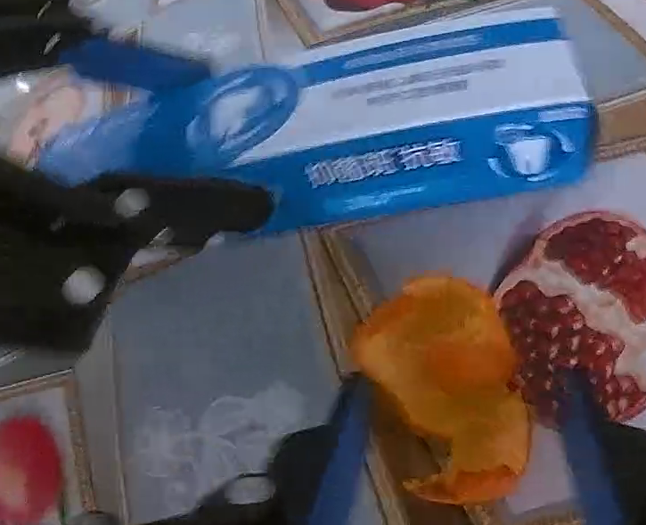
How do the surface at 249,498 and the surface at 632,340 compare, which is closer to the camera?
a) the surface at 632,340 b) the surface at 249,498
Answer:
b
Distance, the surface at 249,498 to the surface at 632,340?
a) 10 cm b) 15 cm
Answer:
a
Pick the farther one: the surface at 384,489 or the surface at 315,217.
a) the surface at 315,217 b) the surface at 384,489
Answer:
a
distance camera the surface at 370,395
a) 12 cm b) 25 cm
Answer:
a
